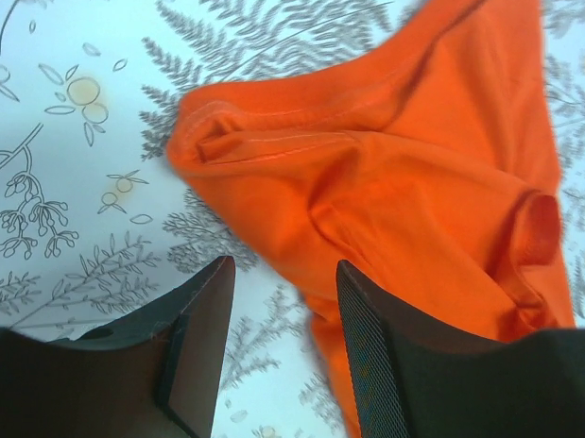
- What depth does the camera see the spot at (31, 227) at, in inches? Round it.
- about 6 inches
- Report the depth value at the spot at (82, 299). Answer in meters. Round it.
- about 0.17 meters
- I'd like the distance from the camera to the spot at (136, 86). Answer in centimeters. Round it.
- about 17 centimeters
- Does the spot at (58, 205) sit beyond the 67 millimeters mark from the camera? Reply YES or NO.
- YES
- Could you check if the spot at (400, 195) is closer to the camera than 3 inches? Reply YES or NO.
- NO
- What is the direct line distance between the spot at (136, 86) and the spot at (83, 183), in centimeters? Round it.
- about 5 centimeters
